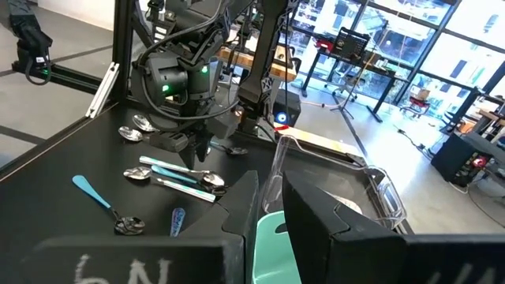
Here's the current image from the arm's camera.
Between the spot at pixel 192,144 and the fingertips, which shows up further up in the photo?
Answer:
the spot at pixel 192,144
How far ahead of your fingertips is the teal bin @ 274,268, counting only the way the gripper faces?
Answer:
7.9 inches
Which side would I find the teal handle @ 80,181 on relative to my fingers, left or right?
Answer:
left
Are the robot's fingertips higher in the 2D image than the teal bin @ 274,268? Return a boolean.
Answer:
true
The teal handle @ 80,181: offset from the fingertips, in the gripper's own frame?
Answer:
left: 11.9 inches, down: 6.5 inches, forward: 11.2 inches
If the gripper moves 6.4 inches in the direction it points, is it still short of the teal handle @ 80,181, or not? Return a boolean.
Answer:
true
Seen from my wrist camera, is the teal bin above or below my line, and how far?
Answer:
down: 10.5 inches
